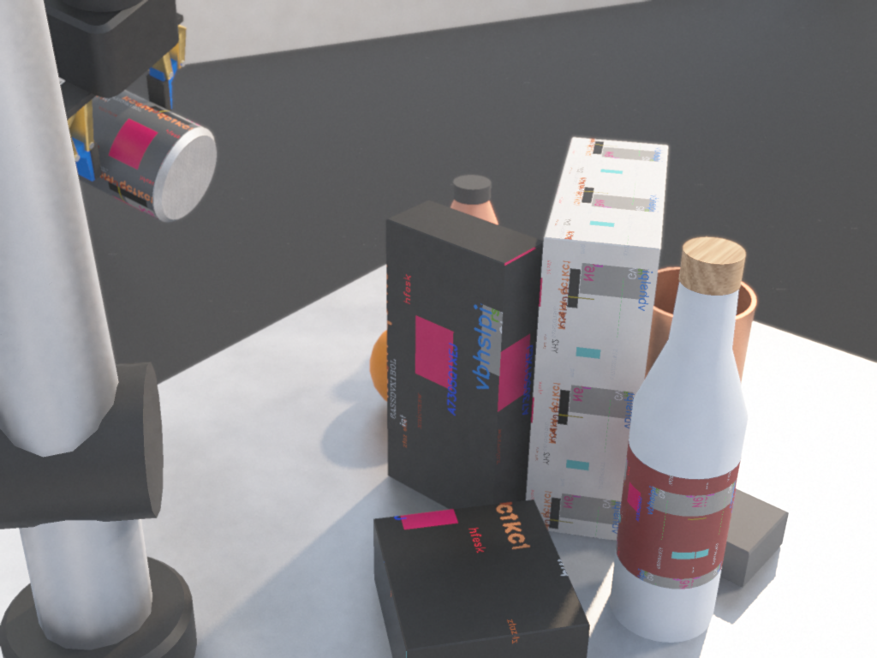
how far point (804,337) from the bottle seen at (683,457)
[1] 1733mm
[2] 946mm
[1]
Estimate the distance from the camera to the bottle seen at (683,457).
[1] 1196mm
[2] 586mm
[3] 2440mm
[2]
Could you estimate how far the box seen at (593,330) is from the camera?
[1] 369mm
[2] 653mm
[2]
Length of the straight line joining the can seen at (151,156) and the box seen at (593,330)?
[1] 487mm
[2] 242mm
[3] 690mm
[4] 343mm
[4]
